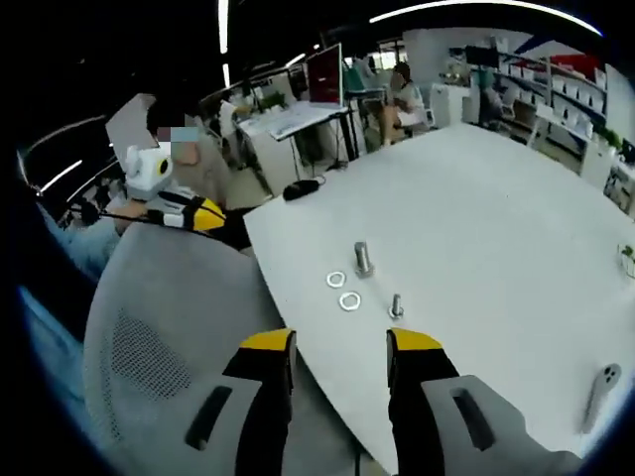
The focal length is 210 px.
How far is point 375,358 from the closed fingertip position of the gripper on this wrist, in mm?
169

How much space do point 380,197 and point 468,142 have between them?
1.903 feet

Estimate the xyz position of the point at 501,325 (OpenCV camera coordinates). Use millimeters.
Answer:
(253, 132, 219)

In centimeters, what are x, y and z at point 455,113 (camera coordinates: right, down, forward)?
(204.2, -208.1, 259.9)

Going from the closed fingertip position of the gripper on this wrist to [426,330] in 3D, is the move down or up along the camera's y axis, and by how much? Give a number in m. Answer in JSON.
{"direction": "down", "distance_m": 0.077}

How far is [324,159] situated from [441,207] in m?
2.10

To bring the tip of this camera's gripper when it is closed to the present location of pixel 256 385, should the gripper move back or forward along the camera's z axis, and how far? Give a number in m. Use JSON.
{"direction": "back", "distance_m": 0.071}

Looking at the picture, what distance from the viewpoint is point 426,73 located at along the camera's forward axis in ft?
11.60

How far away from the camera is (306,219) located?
51.6 cm

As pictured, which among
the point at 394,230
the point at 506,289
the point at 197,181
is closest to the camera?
the point at 506,289

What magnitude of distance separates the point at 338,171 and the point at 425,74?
523.2 centimetres

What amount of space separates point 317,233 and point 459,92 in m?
3.78

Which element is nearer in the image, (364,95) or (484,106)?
(364,95)

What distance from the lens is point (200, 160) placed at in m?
0.79

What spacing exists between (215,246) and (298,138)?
2.10 m

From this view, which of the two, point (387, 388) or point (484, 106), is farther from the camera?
point (484, 106)

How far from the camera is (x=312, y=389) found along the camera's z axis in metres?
0.24

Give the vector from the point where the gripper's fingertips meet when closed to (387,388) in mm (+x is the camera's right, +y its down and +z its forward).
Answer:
(58, 138, 86)

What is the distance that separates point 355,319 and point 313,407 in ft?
0.49

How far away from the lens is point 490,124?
107.18 inches

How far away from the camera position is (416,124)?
2.17m

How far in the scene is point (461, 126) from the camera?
2.840 ft

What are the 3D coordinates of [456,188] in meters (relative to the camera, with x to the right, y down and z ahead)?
(0.325, -0.130, 0.474)

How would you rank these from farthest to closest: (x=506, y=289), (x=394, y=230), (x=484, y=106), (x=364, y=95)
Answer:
(x=484, y=106) > (x=364, y=95) > (x=394, y=230) > (x=506, y=289)

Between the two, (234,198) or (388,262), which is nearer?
(388,262)

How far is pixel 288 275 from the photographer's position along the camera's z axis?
1.297 feet

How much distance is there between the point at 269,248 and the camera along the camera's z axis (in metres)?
0.47
